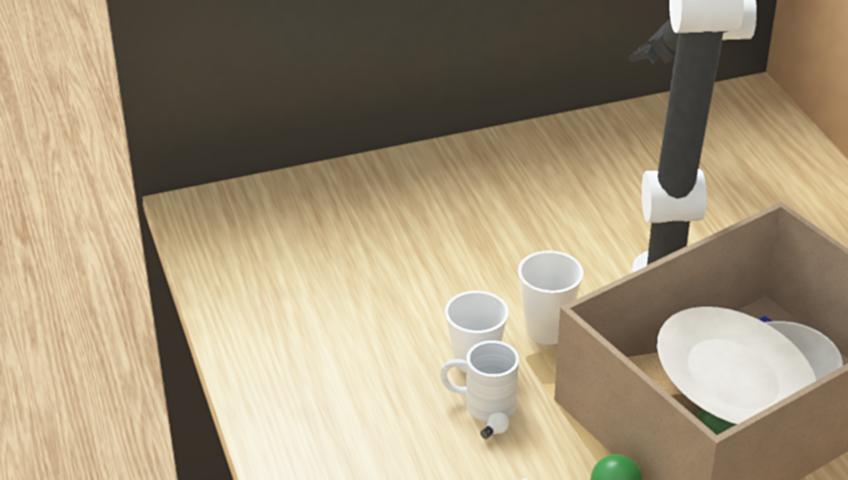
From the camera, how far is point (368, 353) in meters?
2.276

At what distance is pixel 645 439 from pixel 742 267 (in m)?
0.374

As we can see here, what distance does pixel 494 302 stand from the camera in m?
2.236

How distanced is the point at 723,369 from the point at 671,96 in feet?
1.220

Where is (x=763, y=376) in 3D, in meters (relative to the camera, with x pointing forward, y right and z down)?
(2.139, 0.456, 0.183)

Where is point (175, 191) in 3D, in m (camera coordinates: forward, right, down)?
(2.578, -0.402, -0.078)

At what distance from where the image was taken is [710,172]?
2.612 m

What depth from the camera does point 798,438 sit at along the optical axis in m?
2.019

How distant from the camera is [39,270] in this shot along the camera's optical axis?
3.607m

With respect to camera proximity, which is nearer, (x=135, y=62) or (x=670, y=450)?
(x=670, y=450)

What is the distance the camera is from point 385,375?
2240 mm

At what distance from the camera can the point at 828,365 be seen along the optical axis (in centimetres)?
220.6

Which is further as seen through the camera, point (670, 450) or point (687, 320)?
point (687, 320)

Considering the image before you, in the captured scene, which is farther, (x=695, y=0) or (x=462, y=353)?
(x=462, y=353)

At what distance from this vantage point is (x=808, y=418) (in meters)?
2.006

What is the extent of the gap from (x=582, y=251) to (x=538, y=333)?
0.226 metres

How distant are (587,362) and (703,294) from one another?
0.268 meters
